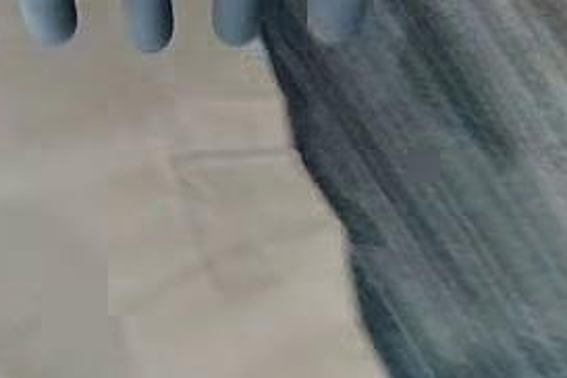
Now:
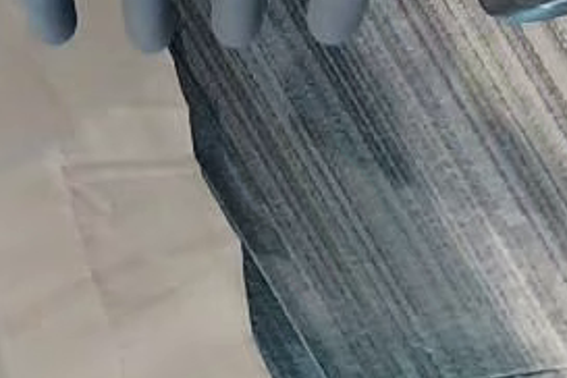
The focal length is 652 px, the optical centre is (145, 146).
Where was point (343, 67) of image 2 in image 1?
[438, 49]
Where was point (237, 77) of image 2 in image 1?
[325, 63]
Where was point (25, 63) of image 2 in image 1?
[128, 58]
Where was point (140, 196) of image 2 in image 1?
[241, 184]
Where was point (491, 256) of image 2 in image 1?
out of view
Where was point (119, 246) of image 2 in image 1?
[224, 232]
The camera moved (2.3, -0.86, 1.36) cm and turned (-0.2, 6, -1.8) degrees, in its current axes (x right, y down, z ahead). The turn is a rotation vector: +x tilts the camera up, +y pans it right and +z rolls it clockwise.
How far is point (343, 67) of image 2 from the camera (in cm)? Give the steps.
Same point in image 1: (438, 49)
Lens distortion: small
Without the rotation = (438, 49) rotated by (0.2, -6, 1.8) degrees = (362, 58)
Shift in x = 362 − 343 = 19 px
Pixels from centre = 362 − 145 = 217 px
Depth = (focal length × move right − pixels from centre × move ahead) ÷ shift = (652 × 2.3 − 217 × 1.36) ÷ 19 = (1499.6 − 295.12) ÷ 19 = 1204.48 ÷ 19 = 63.4 cm
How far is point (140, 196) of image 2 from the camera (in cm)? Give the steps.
Same point in image 1: (241, 184)
Lens distortion: small
Without the rotation = (241, 184) rotated by (0.2, -6, 1.8) degrees = (171, 183)
Shift in x = 171 − 140 = 31 px
Pixels from centre = 171 − 145 = 26 px
Depth = (focal length × move right − pixels from centre × move ahead) ÷ shift = (652 × 2.3 − 26 × 1.36) ÷ 31 = (1499.6 − 35.36) ÷ 31 = 1464.24 ÷ 31 = 47.2 cm
